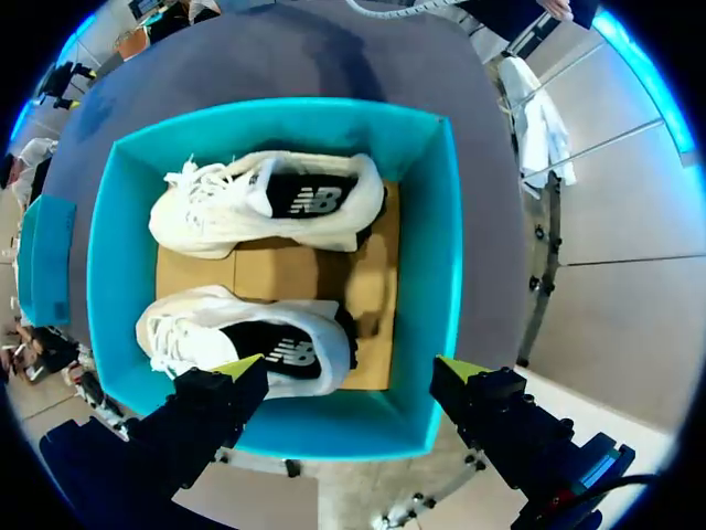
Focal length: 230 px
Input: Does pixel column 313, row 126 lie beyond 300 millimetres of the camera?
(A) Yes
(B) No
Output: B
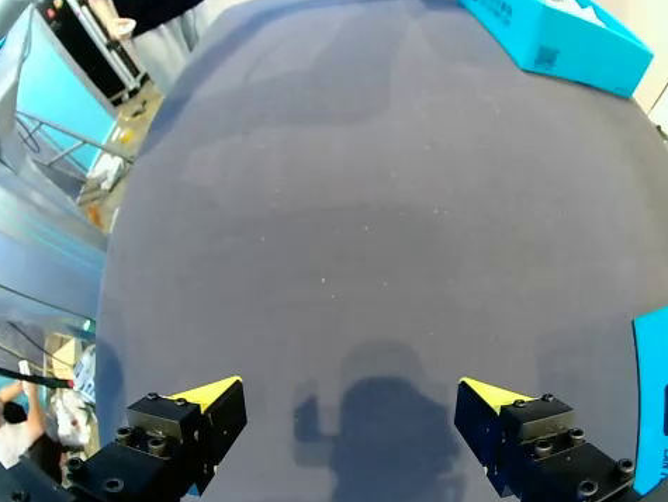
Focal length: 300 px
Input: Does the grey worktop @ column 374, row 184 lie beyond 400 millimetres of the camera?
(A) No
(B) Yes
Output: A
